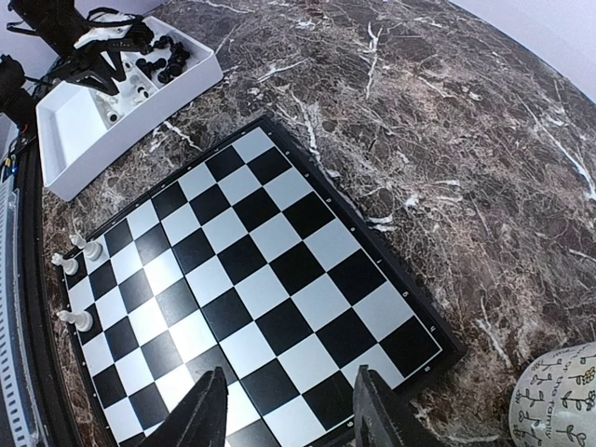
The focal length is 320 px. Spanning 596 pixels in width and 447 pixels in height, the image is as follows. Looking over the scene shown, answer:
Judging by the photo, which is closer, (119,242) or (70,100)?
(119,242)

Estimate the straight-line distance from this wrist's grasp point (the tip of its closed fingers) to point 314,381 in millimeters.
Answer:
119

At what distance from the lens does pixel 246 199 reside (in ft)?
0.888

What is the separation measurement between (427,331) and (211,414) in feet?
0.556

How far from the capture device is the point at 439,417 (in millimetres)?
182

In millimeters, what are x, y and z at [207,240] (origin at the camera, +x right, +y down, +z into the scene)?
(-68, 14, 260)

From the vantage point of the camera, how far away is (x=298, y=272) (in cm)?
23.4

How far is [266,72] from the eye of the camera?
370 mm

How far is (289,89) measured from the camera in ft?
1.136

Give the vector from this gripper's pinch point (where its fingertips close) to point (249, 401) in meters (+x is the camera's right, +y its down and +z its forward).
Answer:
(-0.028, 0.072, 0.105)

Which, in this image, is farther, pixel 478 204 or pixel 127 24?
pixel 127 24

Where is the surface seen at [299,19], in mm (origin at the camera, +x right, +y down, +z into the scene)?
(15, -313, 420)

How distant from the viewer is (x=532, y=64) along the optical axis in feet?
1.005

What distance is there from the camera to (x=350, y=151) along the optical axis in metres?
0.293

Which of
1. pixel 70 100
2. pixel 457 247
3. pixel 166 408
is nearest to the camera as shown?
pixel 166 408

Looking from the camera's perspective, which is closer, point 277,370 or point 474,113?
point 277,370

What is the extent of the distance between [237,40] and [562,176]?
1.502 feet

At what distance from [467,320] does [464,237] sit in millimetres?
69

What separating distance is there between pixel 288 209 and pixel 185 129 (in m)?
0.181

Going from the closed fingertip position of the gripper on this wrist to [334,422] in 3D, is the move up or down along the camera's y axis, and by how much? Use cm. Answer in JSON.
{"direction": "down", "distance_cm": 8.0}

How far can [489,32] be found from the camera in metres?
0.345

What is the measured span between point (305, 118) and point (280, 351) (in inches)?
8.99

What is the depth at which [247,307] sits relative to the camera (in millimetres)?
229

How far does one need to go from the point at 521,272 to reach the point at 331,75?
0.946ft

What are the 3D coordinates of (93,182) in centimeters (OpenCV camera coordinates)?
(-24.5, -5.2, 34.7)

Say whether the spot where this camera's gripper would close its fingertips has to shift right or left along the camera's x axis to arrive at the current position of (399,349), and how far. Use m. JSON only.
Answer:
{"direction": "right", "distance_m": 0.074}

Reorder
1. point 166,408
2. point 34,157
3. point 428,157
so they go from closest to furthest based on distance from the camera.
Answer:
point 166,408
point 428,157
point 34,157
